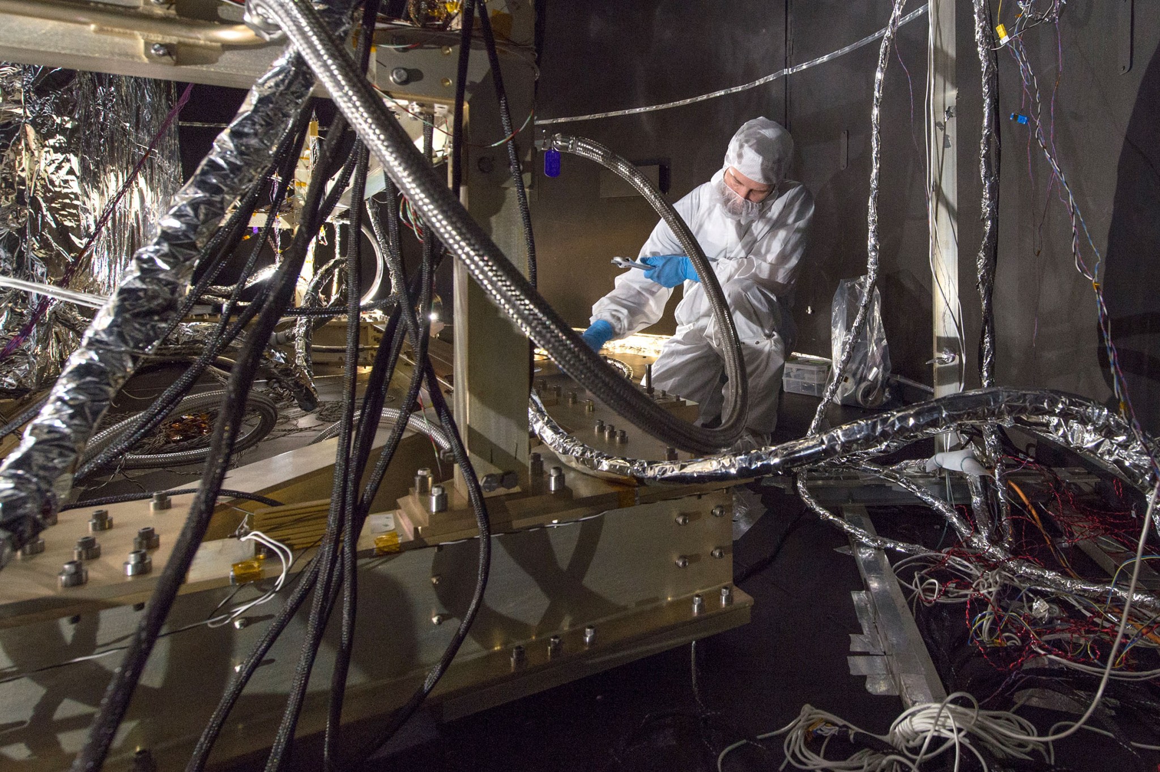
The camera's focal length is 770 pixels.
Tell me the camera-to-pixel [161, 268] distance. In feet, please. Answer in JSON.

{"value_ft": 2.7}

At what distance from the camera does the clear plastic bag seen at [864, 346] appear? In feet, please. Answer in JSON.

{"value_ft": 9.8}

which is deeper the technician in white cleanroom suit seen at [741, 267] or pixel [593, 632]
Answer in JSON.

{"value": "technician in white cleanroom suit seen at [741, 267]"}

